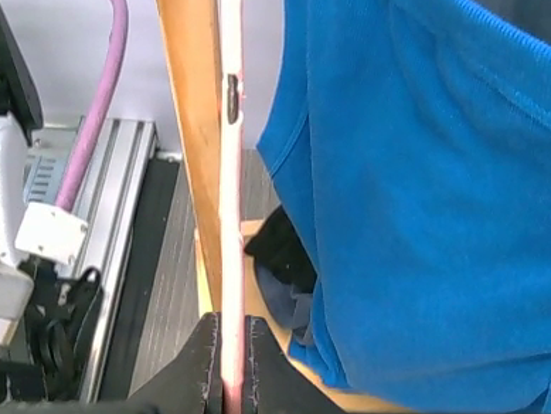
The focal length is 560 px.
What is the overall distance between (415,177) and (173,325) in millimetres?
352

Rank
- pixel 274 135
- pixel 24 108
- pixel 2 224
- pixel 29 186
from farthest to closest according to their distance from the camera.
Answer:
1. pixel 29 186
2. pixel 24 108
3. pixel 2 224
4. pixel 274 135

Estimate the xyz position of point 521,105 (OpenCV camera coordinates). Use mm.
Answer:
(77, -31, 181)

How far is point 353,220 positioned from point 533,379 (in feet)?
0.397

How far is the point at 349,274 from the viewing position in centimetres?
33.4

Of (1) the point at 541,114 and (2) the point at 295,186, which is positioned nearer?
(1) the point at 541,114

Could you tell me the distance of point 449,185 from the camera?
23.9 centimetres

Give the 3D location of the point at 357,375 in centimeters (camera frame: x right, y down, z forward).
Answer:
(5.5, 11.3, 36.8)

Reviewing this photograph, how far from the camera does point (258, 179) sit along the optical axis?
0.633m

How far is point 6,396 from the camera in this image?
21.4 cm

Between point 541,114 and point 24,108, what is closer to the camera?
point 541,114

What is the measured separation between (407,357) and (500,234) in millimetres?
108

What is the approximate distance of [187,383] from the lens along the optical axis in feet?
0.298

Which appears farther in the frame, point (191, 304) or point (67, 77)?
point (67, 77)

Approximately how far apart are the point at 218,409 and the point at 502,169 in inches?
6.34

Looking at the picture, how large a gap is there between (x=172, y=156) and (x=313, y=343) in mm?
317

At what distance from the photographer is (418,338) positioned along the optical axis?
0.284 m

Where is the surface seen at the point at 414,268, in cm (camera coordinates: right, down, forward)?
(6.9, 3.1, 27.9)

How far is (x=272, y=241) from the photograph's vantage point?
519mm

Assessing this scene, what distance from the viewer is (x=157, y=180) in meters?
0.642

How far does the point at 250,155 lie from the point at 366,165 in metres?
0.376

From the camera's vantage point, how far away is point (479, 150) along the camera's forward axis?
216 mm

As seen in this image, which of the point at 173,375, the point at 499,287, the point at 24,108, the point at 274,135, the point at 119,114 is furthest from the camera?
the point at 119,114
